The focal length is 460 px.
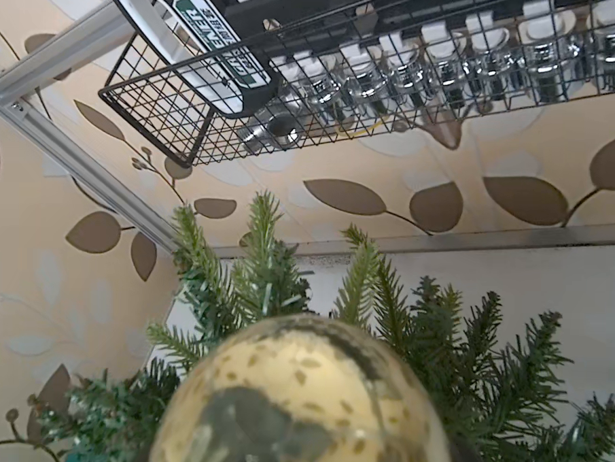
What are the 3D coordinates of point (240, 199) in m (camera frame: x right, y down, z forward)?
(-0.106, -0.048, 0.710)

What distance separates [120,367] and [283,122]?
0.70 meters

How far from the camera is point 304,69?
0.28 metres

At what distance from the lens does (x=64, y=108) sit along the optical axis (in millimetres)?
675

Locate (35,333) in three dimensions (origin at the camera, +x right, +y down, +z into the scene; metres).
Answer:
(-0.439, 0.152, 0.723)

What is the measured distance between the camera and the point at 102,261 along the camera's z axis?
814mm

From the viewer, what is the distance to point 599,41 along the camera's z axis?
7.73 inches

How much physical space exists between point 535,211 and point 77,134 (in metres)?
0.68

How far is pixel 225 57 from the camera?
291 mm

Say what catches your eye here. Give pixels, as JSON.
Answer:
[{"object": "shiny gold ornament", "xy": [299, 420]}]

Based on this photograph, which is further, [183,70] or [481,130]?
[481,130]

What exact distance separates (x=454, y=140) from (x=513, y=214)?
0.12 m

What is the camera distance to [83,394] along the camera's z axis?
15.5 centimetres

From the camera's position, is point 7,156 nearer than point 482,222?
No

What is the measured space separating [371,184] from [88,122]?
1.460 feet

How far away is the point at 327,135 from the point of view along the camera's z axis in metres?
0.29

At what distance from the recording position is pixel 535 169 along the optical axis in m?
0.48

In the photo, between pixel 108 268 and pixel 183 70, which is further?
pixel 108 268
